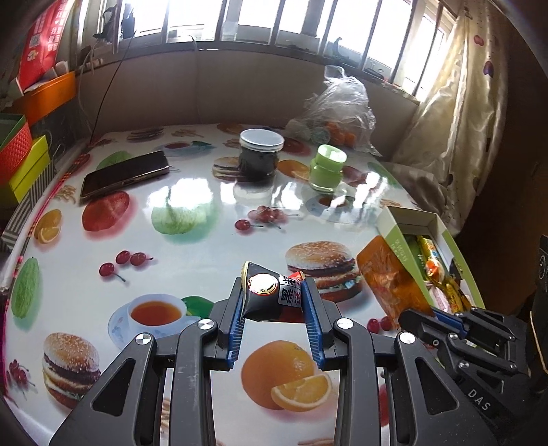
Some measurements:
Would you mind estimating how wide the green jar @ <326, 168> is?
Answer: 2.0 in
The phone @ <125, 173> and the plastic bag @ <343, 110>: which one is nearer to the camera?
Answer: The phone
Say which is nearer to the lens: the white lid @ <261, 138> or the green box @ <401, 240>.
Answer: The green box
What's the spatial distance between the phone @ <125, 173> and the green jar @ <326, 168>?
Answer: 12.7 in
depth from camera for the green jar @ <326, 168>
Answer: 12.1 in
